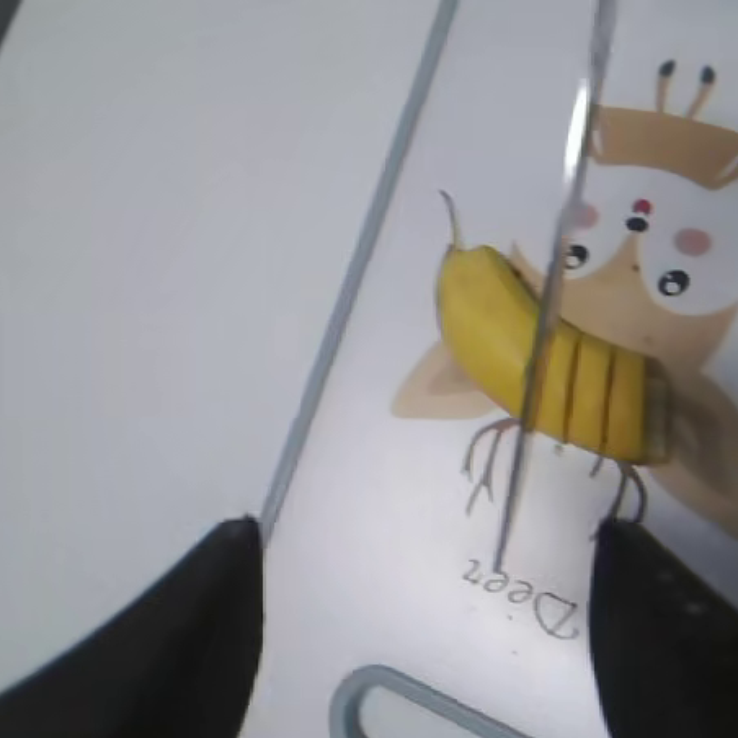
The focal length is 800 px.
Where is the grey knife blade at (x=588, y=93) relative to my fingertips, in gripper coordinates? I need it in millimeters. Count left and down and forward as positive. [-64, -63, 223]
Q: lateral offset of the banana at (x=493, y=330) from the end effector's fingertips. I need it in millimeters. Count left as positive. -25
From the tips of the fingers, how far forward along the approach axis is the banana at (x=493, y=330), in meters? 0.161
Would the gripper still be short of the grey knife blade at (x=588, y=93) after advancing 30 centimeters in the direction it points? no
